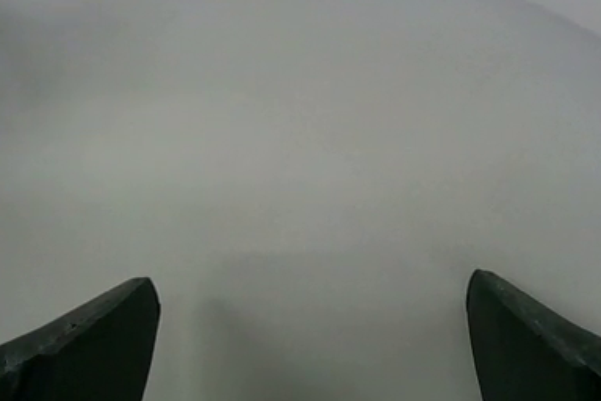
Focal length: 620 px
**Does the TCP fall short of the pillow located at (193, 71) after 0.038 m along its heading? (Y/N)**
Y

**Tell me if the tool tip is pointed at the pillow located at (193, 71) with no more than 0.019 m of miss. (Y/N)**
N

